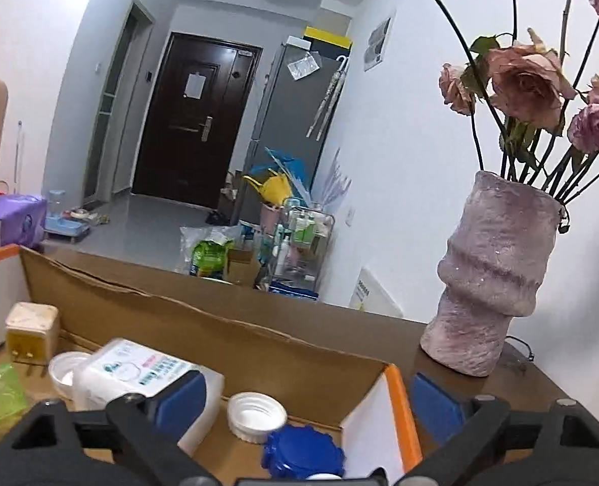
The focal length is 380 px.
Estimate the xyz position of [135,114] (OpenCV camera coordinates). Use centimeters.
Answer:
(-190.8, -154.4, 393.5)

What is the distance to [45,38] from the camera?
191.9 centimetres

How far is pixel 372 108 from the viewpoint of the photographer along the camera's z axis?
187.3cm

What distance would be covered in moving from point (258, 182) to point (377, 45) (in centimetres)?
130.3

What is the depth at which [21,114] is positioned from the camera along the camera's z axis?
2.04 m

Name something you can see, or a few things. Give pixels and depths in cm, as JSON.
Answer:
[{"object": "blue cap", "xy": [304, 451], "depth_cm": 20.9}, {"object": "brown desk", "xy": [538, 390], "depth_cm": 41.6}]

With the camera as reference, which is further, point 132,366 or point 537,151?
point 537,151

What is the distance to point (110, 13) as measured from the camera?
7.781ft

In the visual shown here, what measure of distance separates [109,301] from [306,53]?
2904 millimetres

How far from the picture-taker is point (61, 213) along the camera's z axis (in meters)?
2.63

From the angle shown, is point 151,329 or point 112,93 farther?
point 112,93

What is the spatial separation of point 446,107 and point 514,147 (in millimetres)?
847

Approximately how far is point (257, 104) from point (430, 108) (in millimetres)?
3576

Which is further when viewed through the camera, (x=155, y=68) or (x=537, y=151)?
(x=155, y=68)

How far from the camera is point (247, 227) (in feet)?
9.19

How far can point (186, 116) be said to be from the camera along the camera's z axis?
170.34 inches

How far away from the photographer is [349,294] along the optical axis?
5.070ft

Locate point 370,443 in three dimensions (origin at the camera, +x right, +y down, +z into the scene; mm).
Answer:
(40, 112, 187)
